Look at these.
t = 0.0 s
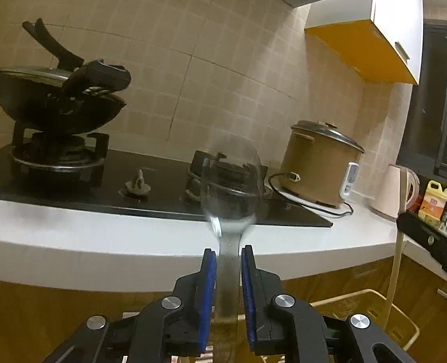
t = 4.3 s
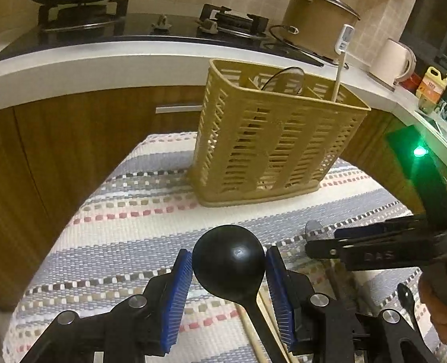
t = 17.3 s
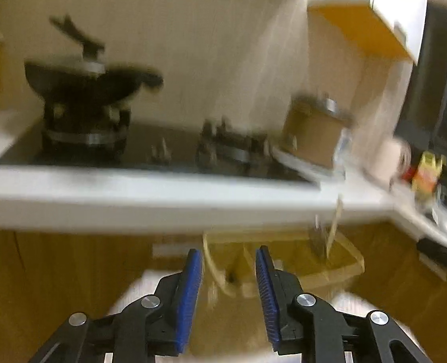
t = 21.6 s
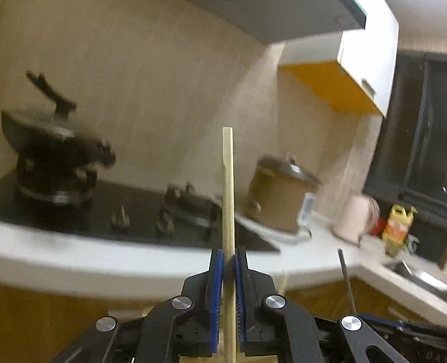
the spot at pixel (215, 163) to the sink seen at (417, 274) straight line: 112.9 centimetres
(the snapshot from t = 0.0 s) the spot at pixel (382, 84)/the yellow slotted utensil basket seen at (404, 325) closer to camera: the yellow slotted utensil basket seen at (404, 325)
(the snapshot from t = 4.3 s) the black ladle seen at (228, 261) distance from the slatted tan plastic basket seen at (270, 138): 14.1 centimetres
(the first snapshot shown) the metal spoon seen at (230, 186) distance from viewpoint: 13.1 centimetres
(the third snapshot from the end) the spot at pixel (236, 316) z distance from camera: 19.2 centimetres
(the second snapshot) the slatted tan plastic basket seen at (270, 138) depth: 22.2 centimetres
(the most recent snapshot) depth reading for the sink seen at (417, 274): 85.1 centimetres
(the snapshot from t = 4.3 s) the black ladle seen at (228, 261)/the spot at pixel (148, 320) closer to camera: the spot at pixel (148, 320)
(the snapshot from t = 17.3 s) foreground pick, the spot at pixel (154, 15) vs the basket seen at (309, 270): the basket seen at (309, 270)
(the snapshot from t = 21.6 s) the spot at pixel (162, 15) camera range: 74.4 centimetres
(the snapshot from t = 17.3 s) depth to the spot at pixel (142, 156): 45.2 centimetres
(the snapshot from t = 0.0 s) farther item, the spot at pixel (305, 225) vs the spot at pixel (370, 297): the spot at pixel (305, 225)
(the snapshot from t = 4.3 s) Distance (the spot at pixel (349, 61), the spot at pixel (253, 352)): 139.8 centimetres
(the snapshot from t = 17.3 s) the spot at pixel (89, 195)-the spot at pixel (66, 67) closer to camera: the spot at pixel (89, 195)
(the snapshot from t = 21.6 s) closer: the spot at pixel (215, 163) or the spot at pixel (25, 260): the spot at pixel (25, 260)
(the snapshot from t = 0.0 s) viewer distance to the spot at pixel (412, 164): 112.4 centimetres
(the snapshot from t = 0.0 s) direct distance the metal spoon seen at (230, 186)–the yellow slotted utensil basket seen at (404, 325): 19.2 centimetres
